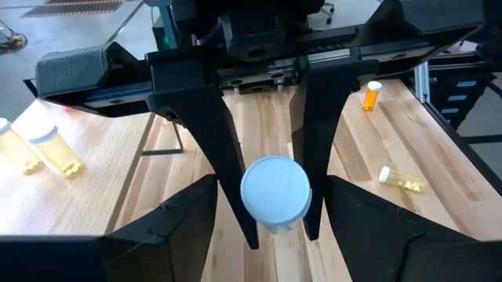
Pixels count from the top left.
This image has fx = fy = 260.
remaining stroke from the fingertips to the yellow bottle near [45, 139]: 0.131m.
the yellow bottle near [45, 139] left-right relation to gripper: Left.
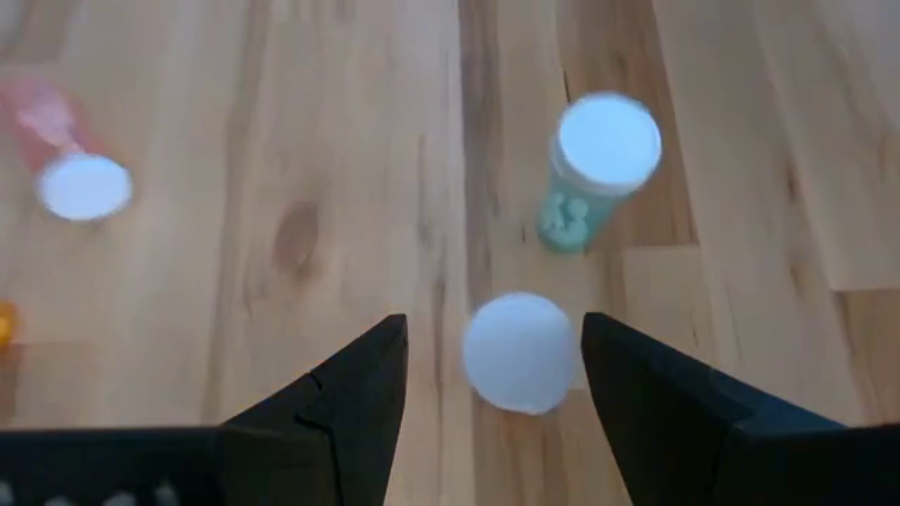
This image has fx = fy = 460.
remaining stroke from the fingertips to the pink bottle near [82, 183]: 0.071m.
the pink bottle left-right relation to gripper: Left.
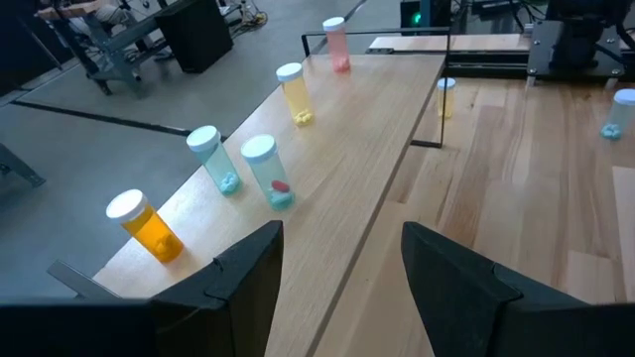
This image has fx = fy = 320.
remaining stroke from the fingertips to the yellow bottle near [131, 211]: 0.101m.
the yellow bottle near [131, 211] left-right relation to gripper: Left.
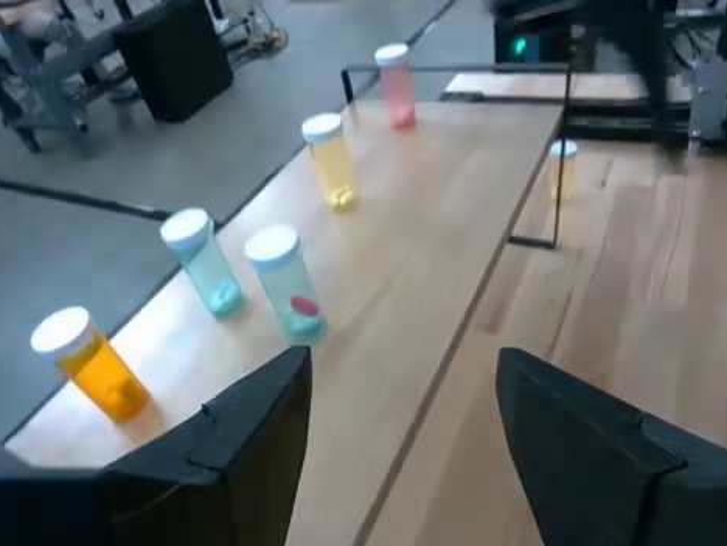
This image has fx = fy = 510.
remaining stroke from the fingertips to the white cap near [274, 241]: 0.136m.
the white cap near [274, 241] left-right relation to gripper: Left.
